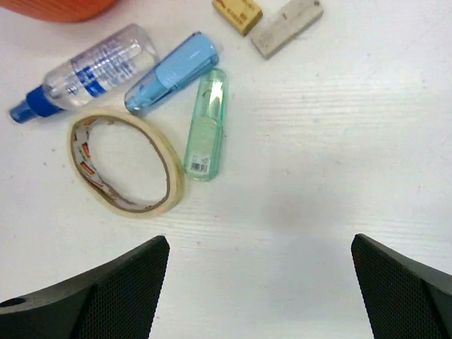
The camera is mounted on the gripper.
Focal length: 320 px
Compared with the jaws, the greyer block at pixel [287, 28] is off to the right.
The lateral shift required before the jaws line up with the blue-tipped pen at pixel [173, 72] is 3 inches to the left.
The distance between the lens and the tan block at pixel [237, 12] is 9 inches.
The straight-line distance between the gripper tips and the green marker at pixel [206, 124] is 5 inches.
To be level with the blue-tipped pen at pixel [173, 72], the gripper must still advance 6 inches.
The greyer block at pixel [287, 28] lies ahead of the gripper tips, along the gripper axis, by 6 inches.
